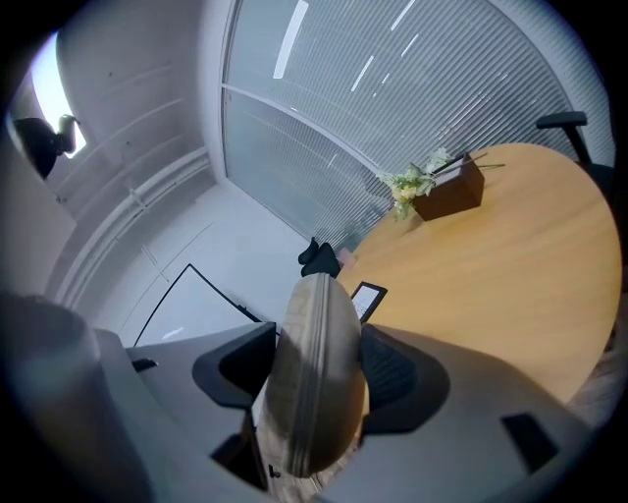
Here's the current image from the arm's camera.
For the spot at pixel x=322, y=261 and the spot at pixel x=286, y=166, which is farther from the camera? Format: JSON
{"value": "spot at pixel x=322, y=261"}
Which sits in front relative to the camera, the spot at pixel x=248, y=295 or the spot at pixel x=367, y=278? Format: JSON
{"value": "spot at pixel x=367, y=278"}
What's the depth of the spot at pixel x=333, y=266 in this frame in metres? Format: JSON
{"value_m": 1.30}
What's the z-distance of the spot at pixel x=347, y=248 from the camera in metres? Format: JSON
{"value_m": 1.40}
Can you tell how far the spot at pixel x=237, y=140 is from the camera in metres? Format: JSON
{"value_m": 1.07}
